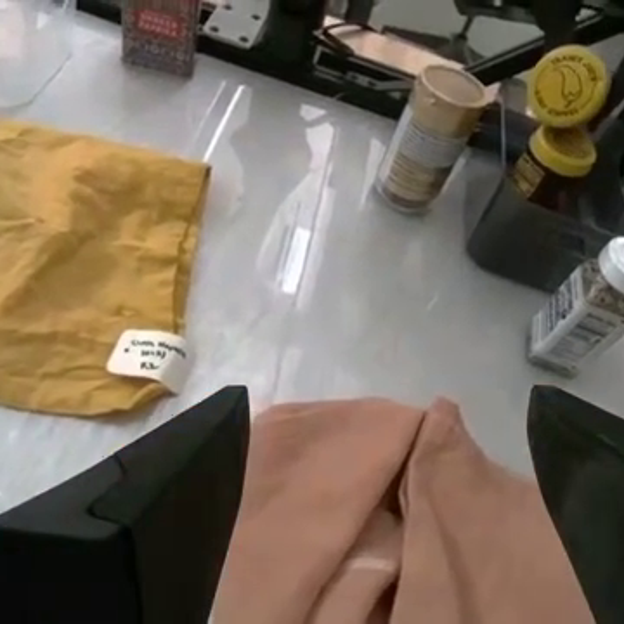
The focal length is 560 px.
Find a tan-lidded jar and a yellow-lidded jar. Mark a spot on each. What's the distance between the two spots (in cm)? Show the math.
Tan-lidded jar: at (437, 122), depth ~ 42.9 cm
Yellow-lidded jar: at (557, 162), depth ~ 40.4 cm
Difference across the image ~ 9.0 cm
Depth difference = 42.9 - 40.4 = 2.5 cm
Distance = sqrt(difference across the image**2 + depth difference**2) = sqrt(9.0**2 + 2.5**2) = 9.3 cm
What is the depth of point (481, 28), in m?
2.308
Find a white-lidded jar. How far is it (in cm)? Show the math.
Pixel: (591, 311)
Edge pixels: (567, 281), (621, 335)
Apparent size = sqrt((621 - 567)**2 + (335 - 281)**2) = 76 px
True size ~ 5.1 cm
Distance = focal length * true size / apparent size = 560 * 5.1 / 76 = 37.6 cm
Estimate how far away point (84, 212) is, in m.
0.369
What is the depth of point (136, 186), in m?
0.401
